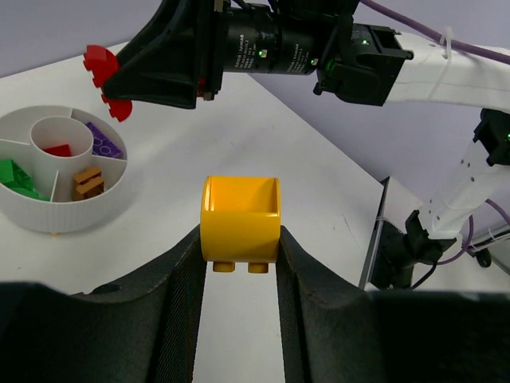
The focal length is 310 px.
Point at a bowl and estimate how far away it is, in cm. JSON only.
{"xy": [56, 219], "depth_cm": 35.4}
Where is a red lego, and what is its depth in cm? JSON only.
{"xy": [58, 148], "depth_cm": 37.8}
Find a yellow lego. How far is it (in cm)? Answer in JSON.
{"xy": [240, 219], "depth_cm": 12.4}
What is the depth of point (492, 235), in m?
0.822
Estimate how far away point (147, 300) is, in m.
0.067
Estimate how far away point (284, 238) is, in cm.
12.4
